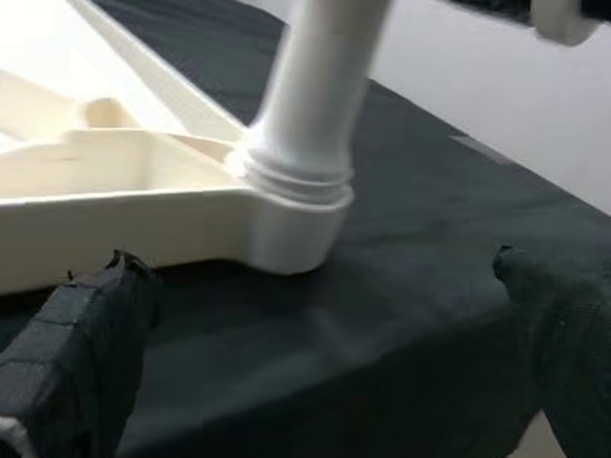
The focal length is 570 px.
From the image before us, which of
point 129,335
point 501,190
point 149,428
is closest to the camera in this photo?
point 129,335

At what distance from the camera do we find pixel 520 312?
3.92 inches

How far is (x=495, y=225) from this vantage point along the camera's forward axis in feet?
1.366

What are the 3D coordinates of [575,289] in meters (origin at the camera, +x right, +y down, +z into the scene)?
(0.040, 0.009, 0.084)

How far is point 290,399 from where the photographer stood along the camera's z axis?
20.8 centimetres

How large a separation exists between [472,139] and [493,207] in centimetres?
17.0

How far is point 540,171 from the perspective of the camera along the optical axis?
1.852ft

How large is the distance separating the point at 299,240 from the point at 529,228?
259mm

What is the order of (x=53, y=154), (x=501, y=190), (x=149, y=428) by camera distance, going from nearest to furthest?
1. (x=149, y=428)
2. (x=53, y=154)
3. (x=501, y=190)

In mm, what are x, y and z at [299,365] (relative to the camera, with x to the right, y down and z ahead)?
(-2, 52, 220)

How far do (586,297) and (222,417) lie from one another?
135mm

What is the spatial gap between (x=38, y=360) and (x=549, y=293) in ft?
0.243

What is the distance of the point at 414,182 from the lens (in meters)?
0.439

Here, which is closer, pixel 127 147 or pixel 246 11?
pixel 127 147

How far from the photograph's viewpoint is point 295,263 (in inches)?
10.06

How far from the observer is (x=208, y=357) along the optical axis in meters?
0.206

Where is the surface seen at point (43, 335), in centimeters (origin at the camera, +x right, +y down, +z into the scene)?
(-3.3, 1.4, 7.3)

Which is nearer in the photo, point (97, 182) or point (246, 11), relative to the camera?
point (97, 182)

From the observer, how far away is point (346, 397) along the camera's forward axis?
0.231m

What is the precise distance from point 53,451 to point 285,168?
17.1 cm

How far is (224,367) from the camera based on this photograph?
0.205 metres

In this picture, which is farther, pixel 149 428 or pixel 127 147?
pixel 127 147

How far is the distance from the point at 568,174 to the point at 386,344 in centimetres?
38.1
